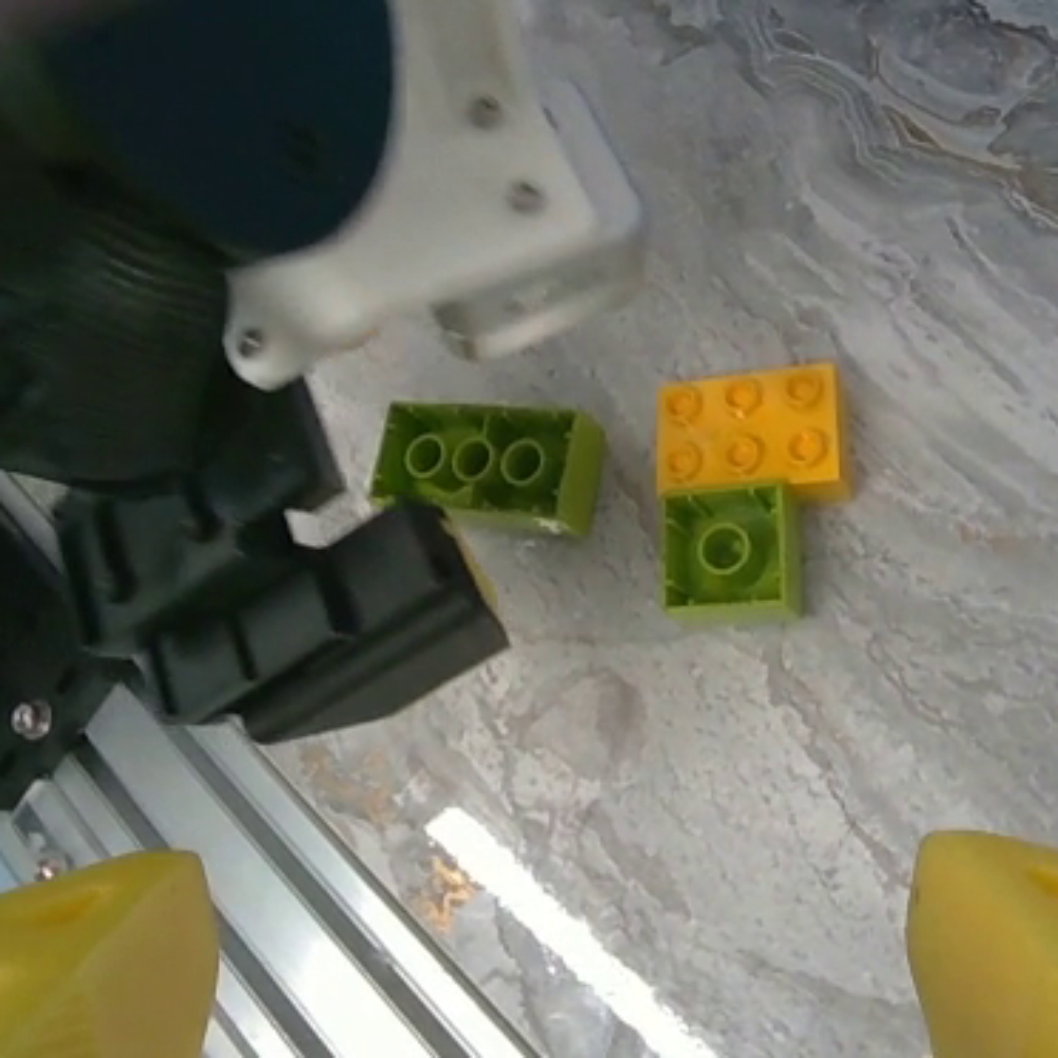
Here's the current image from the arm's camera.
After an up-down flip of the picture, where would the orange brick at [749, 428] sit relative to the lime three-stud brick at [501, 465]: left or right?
right
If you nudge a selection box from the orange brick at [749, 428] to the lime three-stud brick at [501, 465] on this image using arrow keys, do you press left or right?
left
